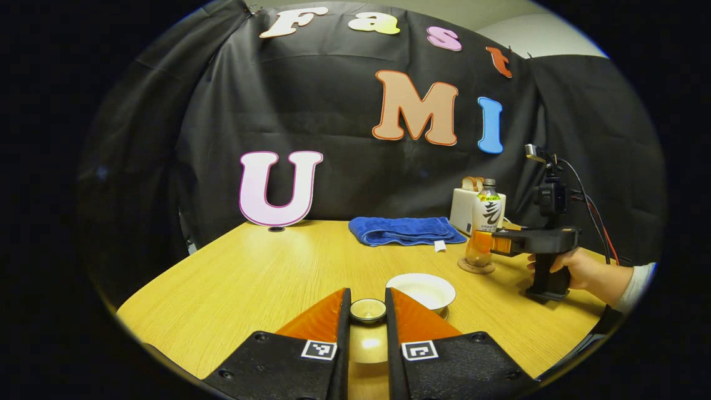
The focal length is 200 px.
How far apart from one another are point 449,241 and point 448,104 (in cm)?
61.3

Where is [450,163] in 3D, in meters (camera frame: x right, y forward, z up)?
(0.378, 0.727, 0.171)

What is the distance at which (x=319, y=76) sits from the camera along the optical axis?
1.964 feet

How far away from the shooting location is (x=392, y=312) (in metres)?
0.11

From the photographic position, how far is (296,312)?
0.22 m

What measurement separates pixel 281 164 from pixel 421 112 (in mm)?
558

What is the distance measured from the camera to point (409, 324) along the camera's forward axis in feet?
0.31

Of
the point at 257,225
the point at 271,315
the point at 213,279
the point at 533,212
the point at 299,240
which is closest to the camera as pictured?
the point at 271,315

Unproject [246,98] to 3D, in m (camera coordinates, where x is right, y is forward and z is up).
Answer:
(-0.415, 0.579, 0.431)

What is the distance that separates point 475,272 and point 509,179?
74.4 centimetres

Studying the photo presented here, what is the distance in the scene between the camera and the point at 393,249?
0.47 m

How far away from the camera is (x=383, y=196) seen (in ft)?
2.40

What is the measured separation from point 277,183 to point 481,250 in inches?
25.49

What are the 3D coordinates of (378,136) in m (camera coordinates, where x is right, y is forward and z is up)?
(0.079, 0.671, 0.256)

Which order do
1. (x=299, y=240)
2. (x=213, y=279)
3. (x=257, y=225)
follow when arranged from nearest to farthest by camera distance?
(x=213, y=279) → (x=299, y=240) → (x=257, y=225)

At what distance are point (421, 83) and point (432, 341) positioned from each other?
2.831 ft

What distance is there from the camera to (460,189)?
2.225 feet

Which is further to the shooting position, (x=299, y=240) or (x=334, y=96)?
(x=334, y=96)

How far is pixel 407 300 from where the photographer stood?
0.13m

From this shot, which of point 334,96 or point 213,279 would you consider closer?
point 213,279

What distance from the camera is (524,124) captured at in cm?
71.7

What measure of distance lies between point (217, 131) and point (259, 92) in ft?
0.73

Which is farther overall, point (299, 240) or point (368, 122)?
point (368, 122)
